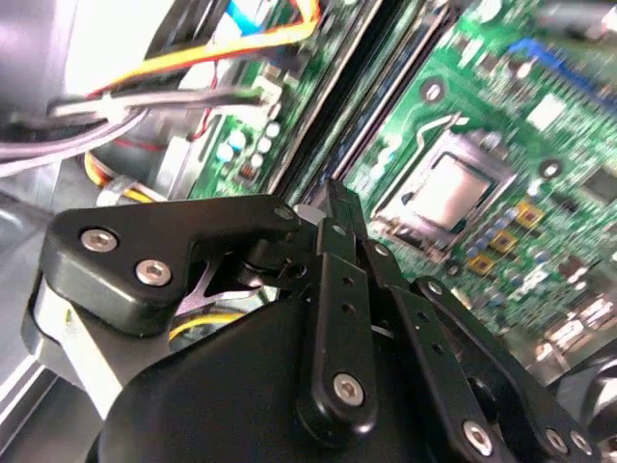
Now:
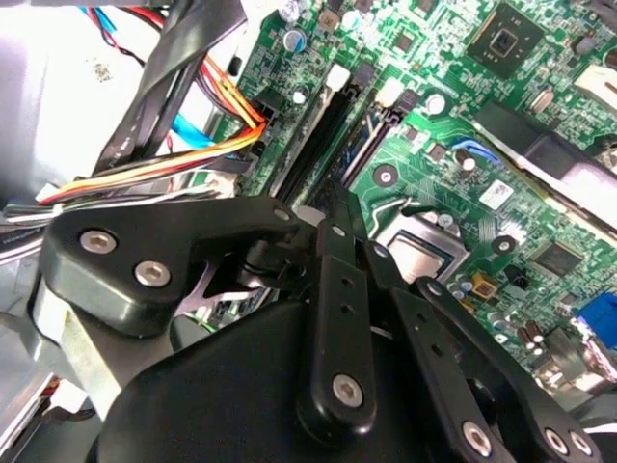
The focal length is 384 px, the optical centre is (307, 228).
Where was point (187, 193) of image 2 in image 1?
[233, 93]
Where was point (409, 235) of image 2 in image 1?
[453, 158]
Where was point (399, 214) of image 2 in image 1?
[445, 134]
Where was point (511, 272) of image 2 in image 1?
[556, 200]
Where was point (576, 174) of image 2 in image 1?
out of view
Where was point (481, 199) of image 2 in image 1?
[529, 118]
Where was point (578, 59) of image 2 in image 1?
out of view
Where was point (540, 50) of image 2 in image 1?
out of view
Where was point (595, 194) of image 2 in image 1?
out of view
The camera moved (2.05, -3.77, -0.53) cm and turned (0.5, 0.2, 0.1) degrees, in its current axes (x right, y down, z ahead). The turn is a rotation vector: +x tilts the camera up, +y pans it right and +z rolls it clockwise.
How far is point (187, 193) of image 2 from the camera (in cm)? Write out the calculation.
Match in image 1: (233, 93)
Lens distortion: small
Corrected for the turn = (233, 93) rotated by (-0.5, -0.2, -0.1) degrees = (232, 97)
Disparity in y = 97 - 193 = -96 px
Pixels from centre = 97 - 228 = -131 px
Depth = (focal length * move down - pixels from centre * move ahead) / disparity = (384 * (-3.77) - (-131) * (-0.53)) / (-96) = (-1447.68 - 69.43) / (-96) = -1517.11 / (-96) = 15.8 cm
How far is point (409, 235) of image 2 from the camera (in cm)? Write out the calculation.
Match in image 1: (453, 158)
Lens distortion: small
Corrected for the turn = (453, 158) rotated by (-0.5, -0.2, -0.1) degrees = (451, 161)
Disparity in y = 161 - 235 = -74 px
Pixels from centre = 161 - 228 = -67 px
Depth = (focal length * move down - pixels from centre * move ahead) / disparity = (384 * (-3.77) - (-67) * (-0.53)) / (-74) = (-1447.68 - 35.51) / (-74) = -1483.19 / (-74) = 20.0 cm
